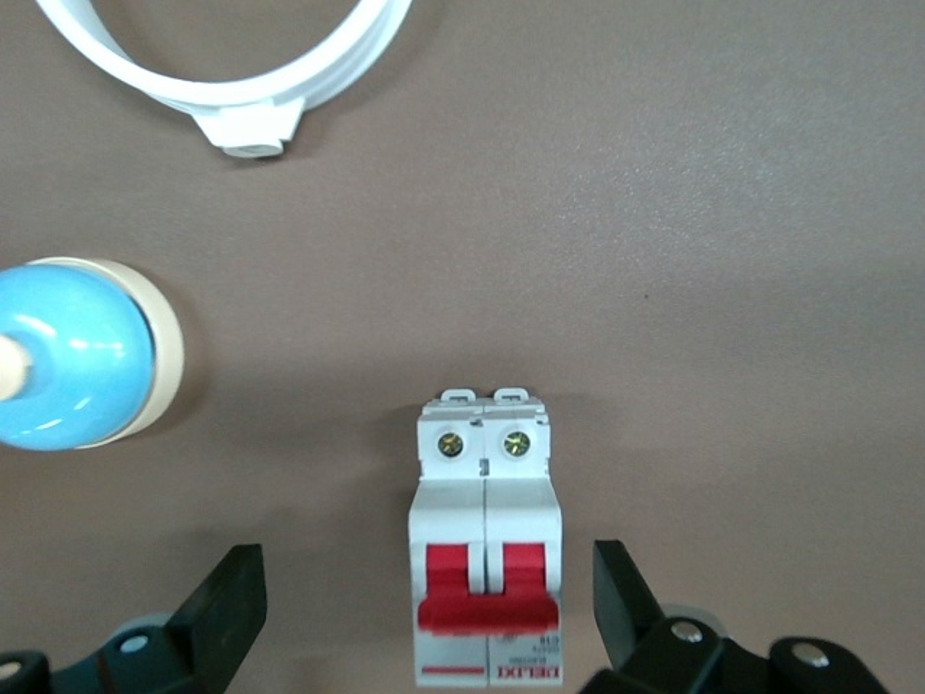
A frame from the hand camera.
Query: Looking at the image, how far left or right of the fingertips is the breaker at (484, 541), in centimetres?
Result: Right: 1.5 cm.
